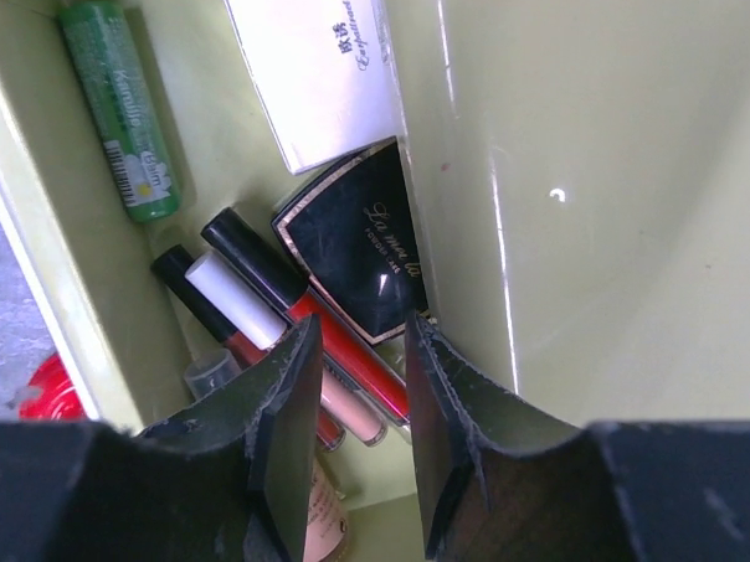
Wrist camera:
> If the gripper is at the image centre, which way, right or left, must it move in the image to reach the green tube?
left
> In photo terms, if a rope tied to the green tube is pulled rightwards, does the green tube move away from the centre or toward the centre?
toward the centre
